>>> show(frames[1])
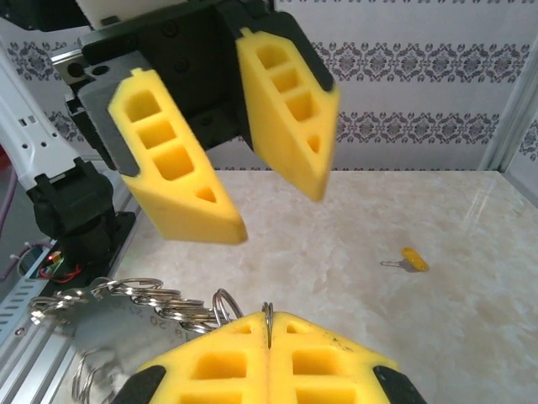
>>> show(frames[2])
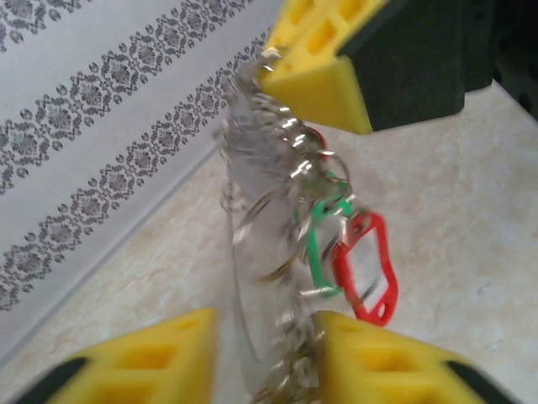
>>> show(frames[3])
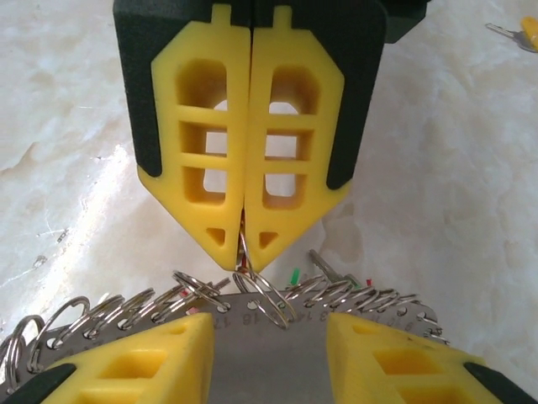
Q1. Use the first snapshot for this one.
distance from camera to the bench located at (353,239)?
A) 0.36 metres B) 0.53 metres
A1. B

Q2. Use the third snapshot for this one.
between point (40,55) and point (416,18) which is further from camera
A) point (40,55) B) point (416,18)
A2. A

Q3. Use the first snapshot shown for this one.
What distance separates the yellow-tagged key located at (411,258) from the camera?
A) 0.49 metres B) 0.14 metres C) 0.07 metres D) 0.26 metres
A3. A

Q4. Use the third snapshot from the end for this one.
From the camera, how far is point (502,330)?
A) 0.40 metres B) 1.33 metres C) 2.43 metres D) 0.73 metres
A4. A

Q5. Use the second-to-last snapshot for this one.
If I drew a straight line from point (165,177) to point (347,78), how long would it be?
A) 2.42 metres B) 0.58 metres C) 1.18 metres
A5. B

